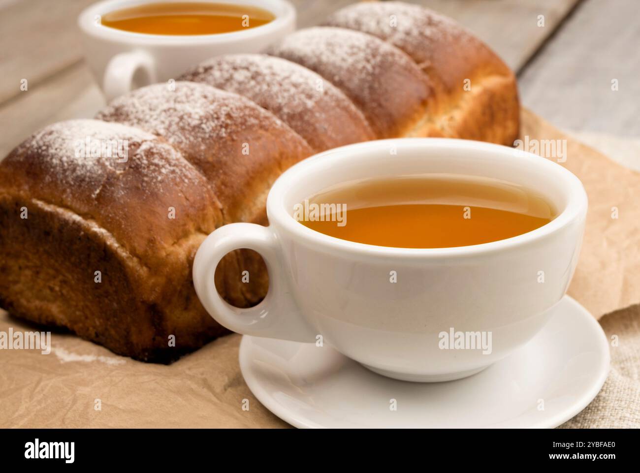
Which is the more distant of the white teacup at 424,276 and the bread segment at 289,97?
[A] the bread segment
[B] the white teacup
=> A
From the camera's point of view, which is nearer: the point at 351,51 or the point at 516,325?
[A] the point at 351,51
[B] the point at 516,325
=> B
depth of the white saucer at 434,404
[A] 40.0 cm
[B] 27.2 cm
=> A
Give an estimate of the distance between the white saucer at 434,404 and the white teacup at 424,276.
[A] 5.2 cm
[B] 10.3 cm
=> A
